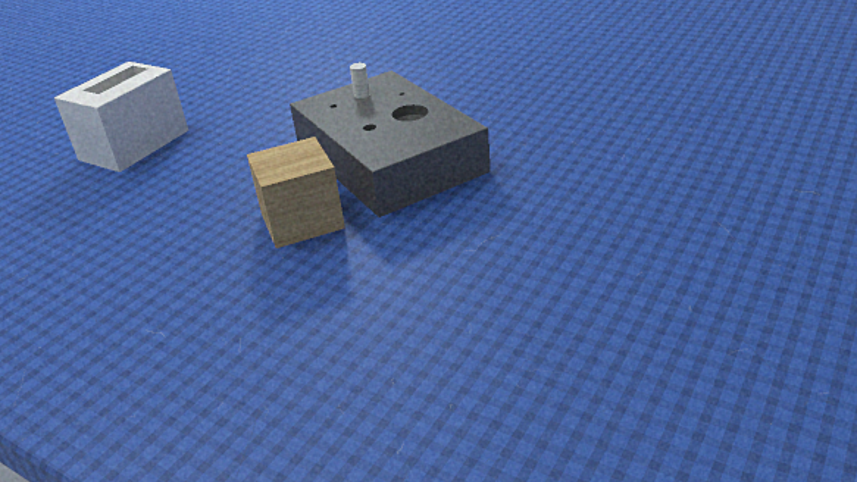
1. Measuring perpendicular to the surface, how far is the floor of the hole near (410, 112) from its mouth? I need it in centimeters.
about 0.8 cm
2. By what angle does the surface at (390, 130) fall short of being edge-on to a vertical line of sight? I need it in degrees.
about 90°
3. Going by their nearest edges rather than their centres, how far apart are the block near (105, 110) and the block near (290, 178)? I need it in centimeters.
about 14.4 cm
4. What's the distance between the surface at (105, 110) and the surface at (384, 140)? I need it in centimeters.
about 21.6 cm
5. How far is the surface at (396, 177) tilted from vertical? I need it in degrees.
about 0°
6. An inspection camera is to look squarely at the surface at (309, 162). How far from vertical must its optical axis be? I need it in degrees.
about 0°
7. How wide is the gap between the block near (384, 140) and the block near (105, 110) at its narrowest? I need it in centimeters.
about 10.6 cm
